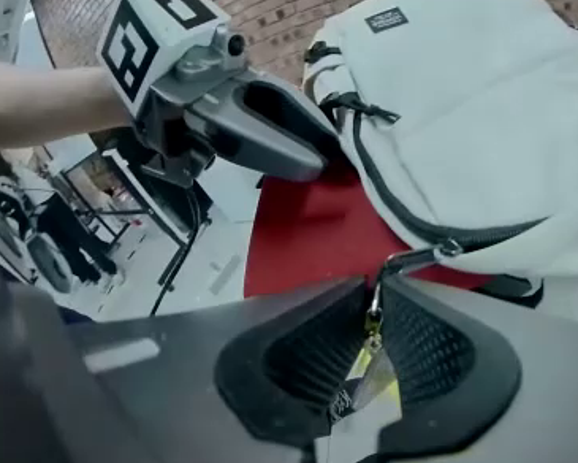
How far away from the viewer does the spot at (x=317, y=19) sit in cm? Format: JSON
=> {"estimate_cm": 82.3}
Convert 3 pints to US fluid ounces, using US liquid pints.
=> 48 US fluid ounces
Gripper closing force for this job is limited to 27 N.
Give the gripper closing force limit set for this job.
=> 27 N
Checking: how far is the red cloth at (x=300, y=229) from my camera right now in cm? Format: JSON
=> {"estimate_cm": 20.8}
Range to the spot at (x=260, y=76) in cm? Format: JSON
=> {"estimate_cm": 19.4}
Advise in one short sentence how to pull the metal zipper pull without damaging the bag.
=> Grip the pull firmly and draw it smoothly along the line of the zipper, easing off if it snags.
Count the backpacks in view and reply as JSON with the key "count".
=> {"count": 1}
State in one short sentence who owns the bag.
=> I can't tell from the photo who owns the bag.
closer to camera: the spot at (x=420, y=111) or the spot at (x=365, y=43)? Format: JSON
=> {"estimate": "spot at (x=420, y=111)"}
